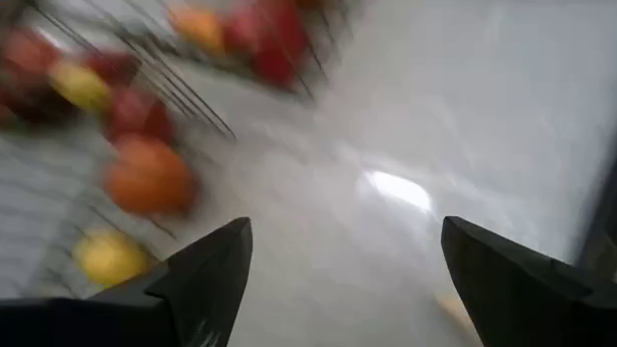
1. Can you measure the surface at (276, 273) to the surface at (441, 308)? No need to be exact.
5 in.
2. When you look at this picture and think about how far things are from the camera, which would you say is nearer, the surface at (96, 138) or the surface at (276, 273)?
The surface at (276, 273).
3. Tell which is farther away: the surface at (120, 293) or the surface at (165, 127).
The surface at (165, 127).
4. What distance is the surface at (552, 127) from the camera at? No need to be exact.
9 in.
5. What's the z-distance of the surface at (441, 308) from the camera? No need to be exact.
9 in.
